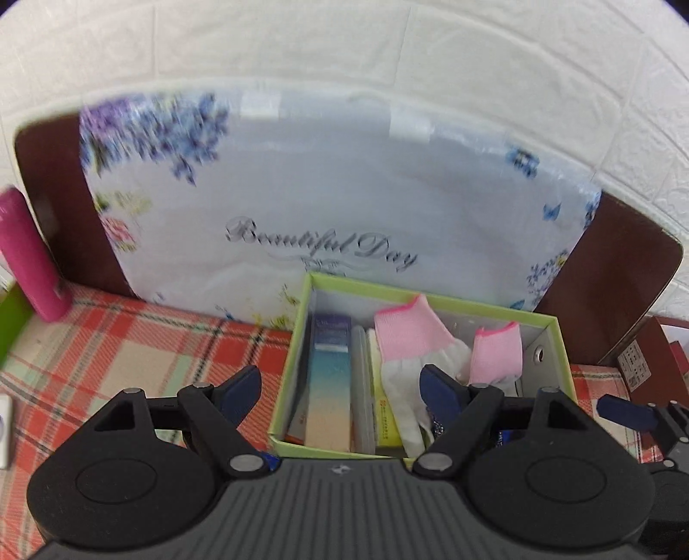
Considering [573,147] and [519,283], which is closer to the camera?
[573,147]

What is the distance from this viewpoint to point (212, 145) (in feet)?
0.70

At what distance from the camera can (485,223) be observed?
0.24m

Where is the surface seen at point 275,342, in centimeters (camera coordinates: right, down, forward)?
(-7.3, 5.7, 35.6)

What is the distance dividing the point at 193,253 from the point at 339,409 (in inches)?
8.15

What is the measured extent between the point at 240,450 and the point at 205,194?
9.30 inches

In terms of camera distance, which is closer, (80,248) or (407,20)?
(407,20)

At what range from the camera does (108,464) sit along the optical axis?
4.8 cm

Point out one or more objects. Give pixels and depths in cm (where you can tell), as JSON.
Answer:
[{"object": "plaid-covered counter", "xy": [128, 344], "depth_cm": 31.8}, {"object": "pink bottle", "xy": [31, 262]}, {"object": "gradient carton", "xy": [331, 379], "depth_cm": 28.6}]

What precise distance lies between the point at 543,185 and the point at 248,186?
0.24 m

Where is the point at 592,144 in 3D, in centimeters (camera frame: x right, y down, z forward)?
(22.1, -12.9, 19.2)

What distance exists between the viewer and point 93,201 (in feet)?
0.83

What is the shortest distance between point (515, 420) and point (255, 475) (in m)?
0.08

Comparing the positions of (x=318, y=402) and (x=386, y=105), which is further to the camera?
(x=318, y=402)

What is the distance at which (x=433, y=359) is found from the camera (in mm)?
287

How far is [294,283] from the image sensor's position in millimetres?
319

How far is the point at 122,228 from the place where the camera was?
10.85 inches

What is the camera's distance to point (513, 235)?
0.812 feet
